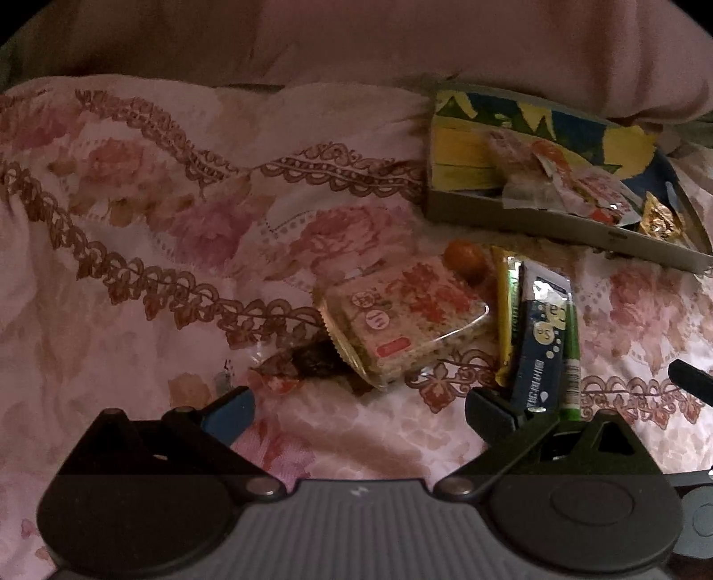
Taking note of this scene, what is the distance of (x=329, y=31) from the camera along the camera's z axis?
1.382ft

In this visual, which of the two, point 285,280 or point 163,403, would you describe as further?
point 285,280

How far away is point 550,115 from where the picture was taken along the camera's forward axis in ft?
1.174

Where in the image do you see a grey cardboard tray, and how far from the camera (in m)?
(556, 227), 0.251 m

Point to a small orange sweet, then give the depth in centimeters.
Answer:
(465, 258), 24.3 centimeters

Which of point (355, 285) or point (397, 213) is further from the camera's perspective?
point (397, 213)

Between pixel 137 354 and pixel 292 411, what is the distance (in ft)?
0.489

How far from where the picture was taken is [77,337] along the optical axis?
21.3 centimetres

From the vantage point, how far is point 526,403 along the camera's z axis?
18.1 cm

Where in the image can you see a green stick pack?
(570, 357)

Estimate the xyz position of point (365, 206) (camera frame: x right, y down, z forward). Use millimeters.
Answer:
(4, -93, 290)

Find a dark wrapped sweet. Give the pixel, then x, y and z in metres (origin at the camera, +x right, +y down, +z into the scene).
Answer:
(311, 362), at (-0.032, 0.034, 0.212)

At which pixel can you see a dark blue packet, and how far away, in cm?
(541, 338), 19.6 cm

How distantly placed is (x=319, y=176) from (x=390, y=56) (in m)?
0.356

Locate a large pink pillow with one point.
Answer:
(401,40)

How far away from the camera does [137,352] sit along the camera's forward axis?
0.229 m

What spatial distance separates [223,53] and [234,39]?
4.1 centimetres

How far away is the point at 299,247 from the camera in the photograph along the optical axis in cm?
27.7

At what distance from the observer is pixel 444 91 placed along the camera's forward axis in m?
0.380

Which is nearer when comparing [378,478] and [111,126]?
[378,478]

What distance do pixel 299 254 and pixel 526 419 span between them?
223 millimetres

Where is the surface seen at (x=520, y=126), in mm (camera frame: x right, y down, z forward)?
(217, -250, 364)

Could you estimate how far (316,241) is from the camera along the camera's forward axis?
27.7 centimetres
